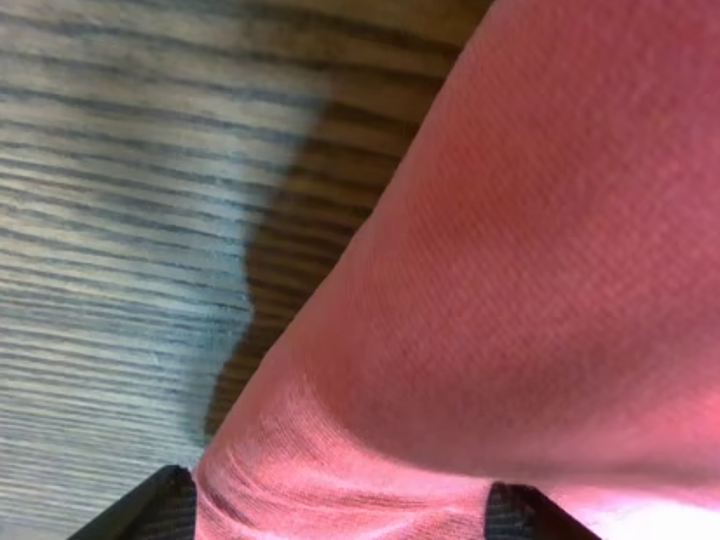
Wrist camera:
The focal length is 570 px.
The arm's lateral step to align the jaws with the fabric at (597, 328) is 35 millimeters to the right.
